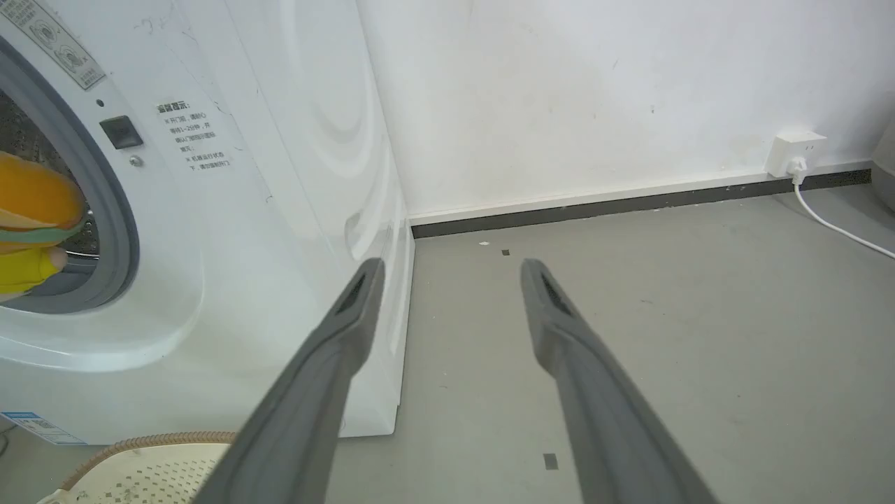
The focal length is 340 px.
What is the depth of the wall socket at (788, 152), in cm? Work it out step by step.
True size ≈ 10.1 cm
Opposite edges: (771, 146), (815, 162)
Size in the image = sqrt((815 - 771)^2 + (162 - 146)^2) = 47 px
Depth = focal length * true size / size in the image = 340 * 10.1 / 47 = 73.1 cm
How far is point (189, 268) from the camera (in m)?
0.324
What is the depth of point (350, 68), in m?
0.508
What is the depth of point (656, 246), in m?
0.756
